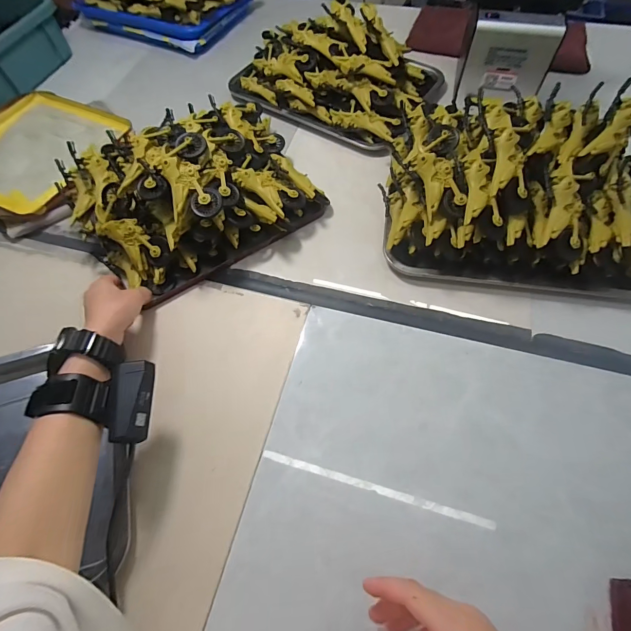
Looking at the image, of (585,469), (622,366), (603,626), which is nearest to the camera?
(603,626)

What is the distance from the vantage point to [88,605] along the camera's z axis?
26.4cm

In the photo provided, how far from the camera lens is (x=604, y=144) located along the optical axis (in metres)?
0.406

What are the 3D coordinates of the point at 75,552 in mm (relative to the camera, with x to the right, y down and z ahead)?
(-178, 175, 285)

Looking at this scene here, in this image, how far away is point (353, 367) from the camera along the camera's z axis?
437 mm

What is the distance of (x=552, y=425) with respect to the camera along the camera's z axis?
0.393 metres

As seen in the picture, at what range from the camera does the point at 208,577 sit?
0.354 m

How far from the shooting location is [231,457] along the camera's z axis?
1.309 ft

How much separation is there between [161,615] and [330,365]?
0.274 m

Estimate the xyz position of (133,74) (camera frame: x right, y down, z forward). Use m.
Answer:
(-0.382, -0.507, 0.740)

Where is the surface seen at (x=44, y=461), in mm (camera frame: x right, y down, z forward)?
(-206, 110, 289)

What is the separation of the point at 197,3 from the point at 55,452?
84.8cm

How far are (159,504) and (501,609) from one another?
0.333m

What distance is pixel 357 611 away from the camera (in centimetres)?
33.8

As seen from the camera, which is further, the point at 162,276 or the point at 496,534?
the point at 162,276

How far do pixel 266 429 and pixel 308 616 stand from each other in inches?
6.51

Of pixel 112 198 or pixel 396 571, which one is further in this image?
pixel 112 198

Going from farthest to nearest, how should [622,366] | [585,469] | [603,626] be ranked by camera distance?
[622,366] → [585,469] → [603,626]

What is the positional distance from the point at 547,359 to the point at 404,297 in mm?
181

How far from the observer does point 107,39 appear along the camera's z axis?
0.769m

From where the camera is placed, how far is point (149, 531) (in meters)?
0.372

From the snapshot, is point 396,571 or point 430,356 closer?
point 396,571

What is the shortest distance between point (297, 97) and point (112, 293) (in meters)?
0.453
